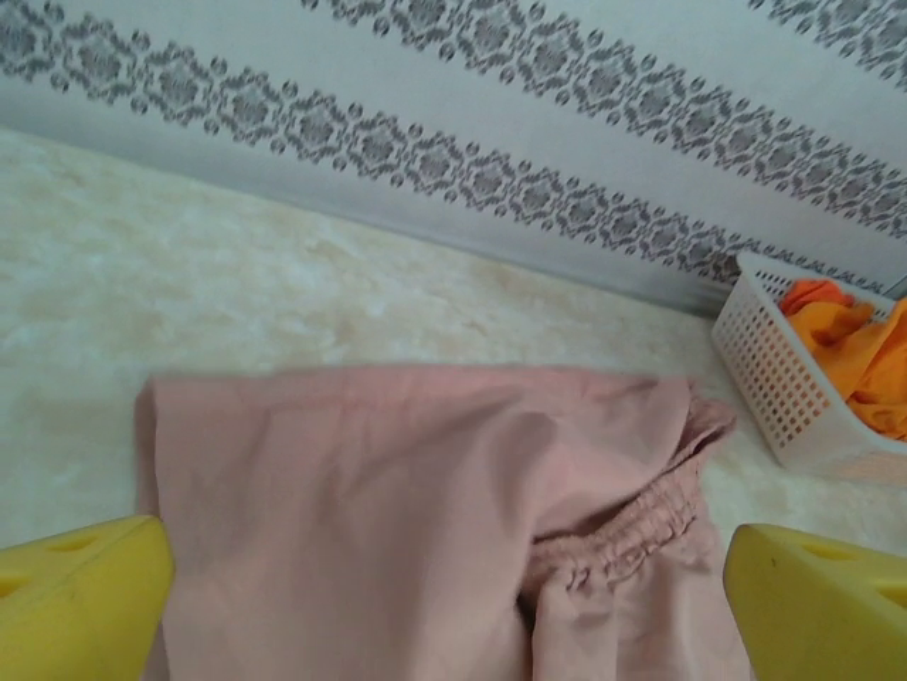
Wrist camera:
Q: left or right of the jaws: the fabric near (411, 497)
A: left
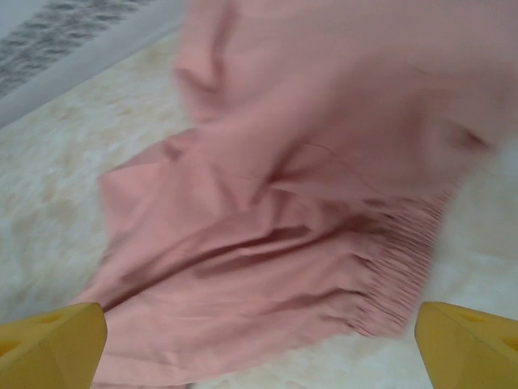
Q: left or right of the jaws: the stretchy waistband near (396, 268)
A: right
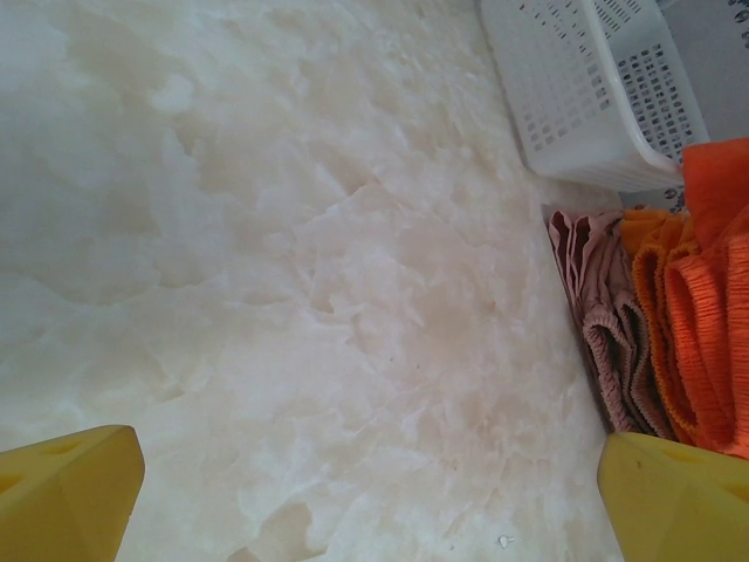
Q: left or right of the jaws: the basket near (586, 81)
A: right
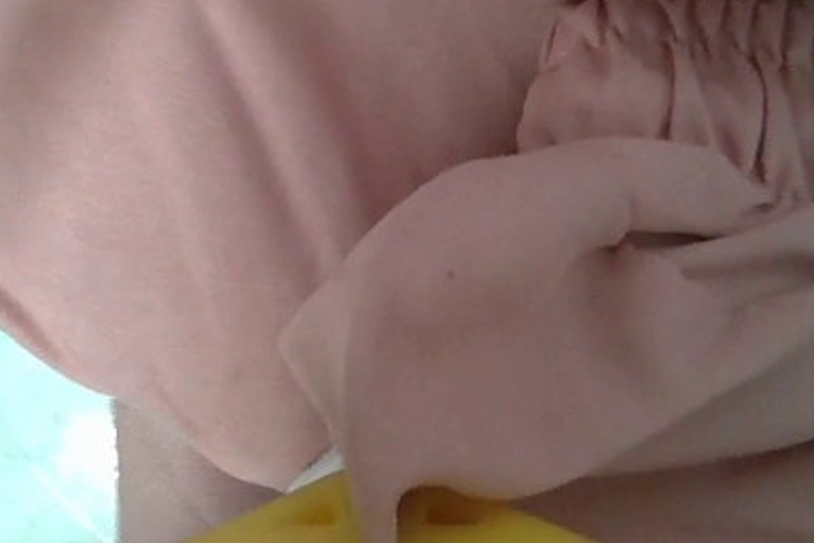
Q: left or right of the jaws: the gathered waistband near (795, 77)
A: right
